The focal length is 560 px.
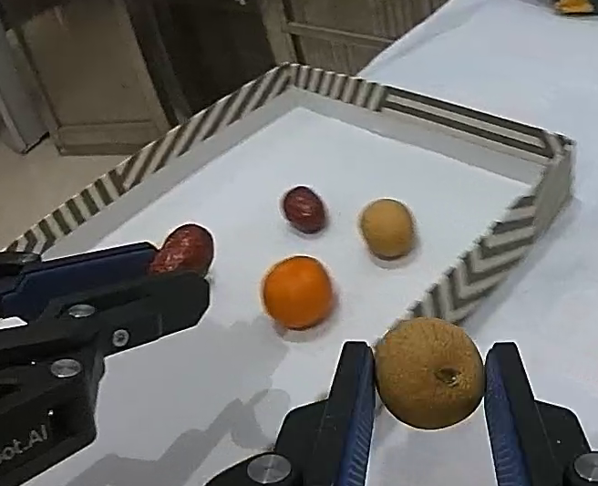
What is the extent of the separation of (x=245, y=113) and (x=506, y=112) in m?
0.177

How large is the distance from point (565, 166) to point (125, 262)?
0.199 m

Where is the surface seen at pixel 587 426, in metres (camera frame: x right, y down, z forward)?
(0.101, 0.069, 0.177)

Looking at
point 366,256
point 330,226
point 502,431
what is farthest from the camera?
point 330,226

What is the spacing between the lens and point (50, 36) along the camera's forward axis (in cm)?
202.2

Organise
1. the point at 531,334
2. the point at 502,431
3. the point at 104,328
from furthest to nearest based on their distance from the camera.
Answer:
the point at 531,334 → the point at 104,328 → the point at 502,431

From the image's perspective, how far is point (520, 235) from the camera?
232 millimetres

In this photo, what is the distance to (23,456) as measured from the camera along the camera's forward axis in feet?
0.331

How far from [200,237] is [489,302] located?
0.127m

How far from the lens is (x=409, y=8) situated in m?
0.896

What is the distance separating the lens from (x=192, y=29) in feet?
5.906

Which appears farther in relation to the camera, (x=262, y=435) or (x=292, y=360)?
(x=292, y=360)

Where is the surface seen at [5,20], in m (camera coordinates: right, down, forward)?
(-1.345, -0.928, 2.098)

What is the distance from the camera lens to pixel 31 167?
2441 mm

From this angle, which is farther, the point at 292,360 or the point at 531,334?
the point at 292,360

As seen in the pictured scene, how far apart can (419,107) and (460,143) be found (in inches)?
1.30

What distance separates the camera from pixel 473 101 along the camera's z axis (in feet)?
1.175

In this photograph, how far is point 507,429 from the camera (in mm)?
90

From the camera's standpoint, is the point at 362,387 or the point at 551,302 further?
the point at 551,302

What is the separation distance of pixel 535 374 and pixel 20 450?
0.589ft

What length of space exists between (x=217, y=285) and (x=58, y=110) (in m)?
2.340

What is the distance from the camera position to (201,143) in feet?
1.217

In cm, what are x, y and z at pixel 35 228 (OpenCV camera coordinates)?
(-16.1, -0.7, 31.4)
